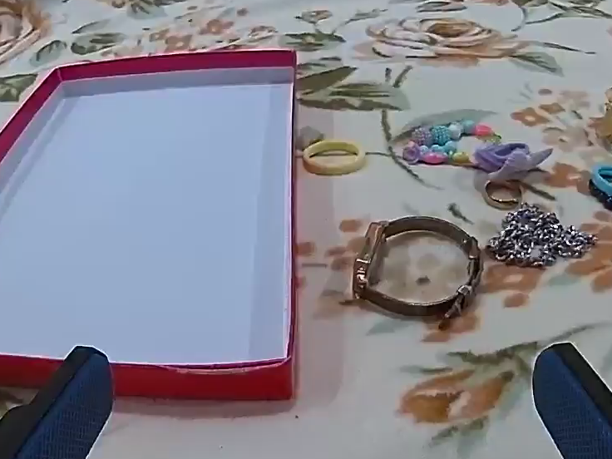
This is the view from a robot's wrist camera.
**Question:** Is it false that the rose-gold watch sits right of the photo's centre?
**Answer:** no

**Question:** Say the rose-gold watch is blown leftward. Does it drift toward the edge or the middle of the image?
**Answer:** the middle

